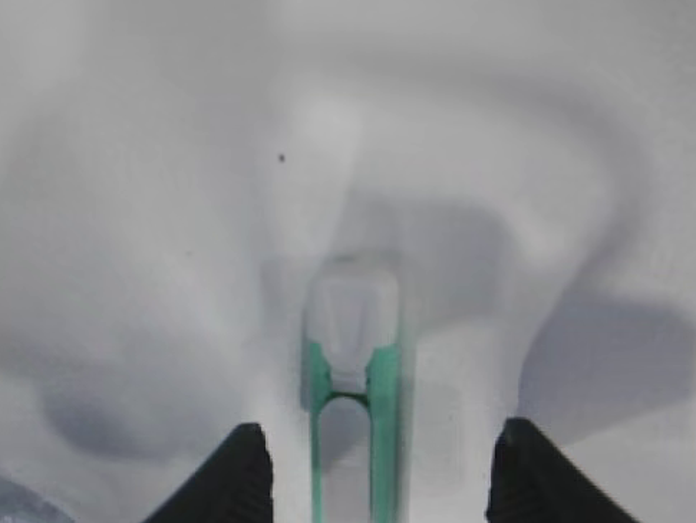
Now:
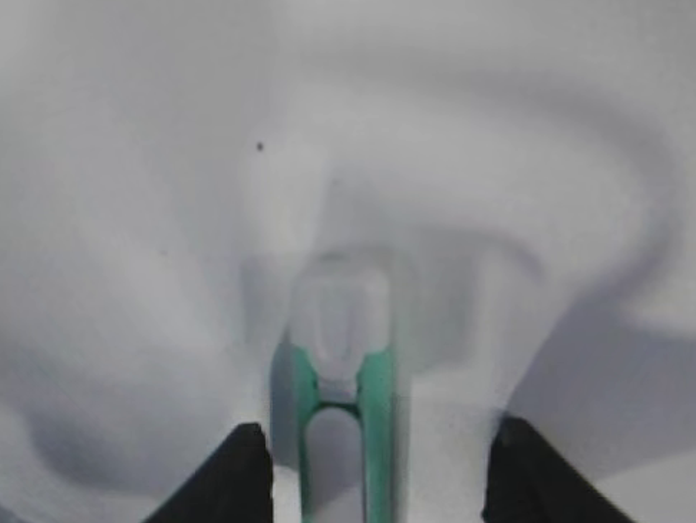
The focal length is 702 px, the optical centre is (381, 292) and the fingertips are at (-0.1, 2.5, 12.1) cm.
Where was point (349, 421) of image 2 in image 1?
[358, 409]
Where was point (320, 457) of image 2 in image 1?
[330, 442]
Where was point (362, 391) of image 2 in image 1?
[370, 383]
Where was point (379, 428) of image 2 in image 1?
[386, 417]
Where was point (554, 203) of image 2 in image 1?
[548, 200]
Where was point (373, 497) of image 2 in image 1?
[379, 482]
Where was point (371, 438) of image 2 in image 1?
[379, 426]
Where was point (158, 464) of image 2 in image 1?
[177, 444]
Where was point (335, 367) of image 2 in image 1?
[346, 360]
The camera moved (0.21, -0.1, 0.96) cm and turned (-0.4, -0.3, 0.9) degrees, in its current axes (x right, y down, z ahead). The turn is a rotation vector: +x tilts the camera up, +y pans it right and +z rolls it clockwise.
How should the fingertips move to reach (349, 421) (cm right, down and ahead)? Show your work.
In image 1: (358, 409)
Lens distortion: small
Without the rotation = (358, 409) rotated by (0.4, 0.3, -0.9) degrees = (364, 404)
Shift in y = 404 - 421 = -17 px
Pixels from centre = 404 - 292 = 112 px
Depth = (focal length * move down - pixels from centre * move ahead) / shift = (702 * (-0.1) - 112 * 0.96) / (-17) = (-70.2 - 107.52) / (-17) = -177.72 / (-17) = 10.5 cm
Right of the camera = (x - centre x) * depth / focal length = (349 - 381) * 10.5 / 702 = -0.5 cm
Down from the camera = (y - centre y) * depth / focal length = (421 - 292) * 10.5 / 702 = 1.9 cm
From the fingertips = (right, down, depth) - fingertips = (-0.5, 1.9, 10.5) - (-0.1, 2.5, 12.1) = (-0.4, -0.6, -1.6) cm
Between the fingers? maybe
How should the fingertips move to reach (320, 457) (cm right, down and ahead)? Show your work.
In image 1: (330, 442)
Lens distortion: small
Without the rotation = (330, 442) rotated by (0.4, 0.3, -0.9) degrees = (336, 438)
Shift in y = 438 - 457 = -19 px
Pixels from centre = 438 - 292 = 146 px
Depth = (focal length * move down - pixels from centre * move ahead) / shift = (702 * (-0.1) - 146 * 0.96) / (-19) = (-70.2 - 140.16) / (-19) = -210.36 / (-19) = 11.1 cm
Right of the camera = (x - centre x) * depth / focal length = (320 - 381) * 11.1 / 702 = -1.0 cm
Down from the camera = (y - centre y) * depth / focal length = (457 - 292) * 11.1 / 702 = 2.6 cm
From the fingertips = (right, down, depth) - fingertips = (-1.0, 2.6, 11.1) - (-0.1, 2.5, 12.1) = (-0.9, 0.1, -1.0) cm
Between the fingers? yes
